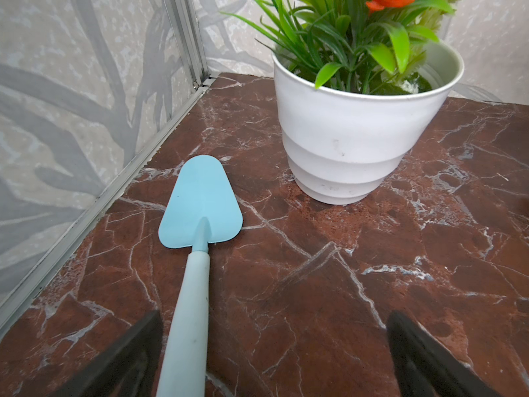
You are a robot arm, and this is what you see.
Prompt: Side offset from my fingertips to the light blue trowel located at x=201, y=199?
Response: Left: 2.8 in.

Prompt: how much further forward from the gripper tips to the light blue trowel located at x=201, y=199
Response: 4.9 in.

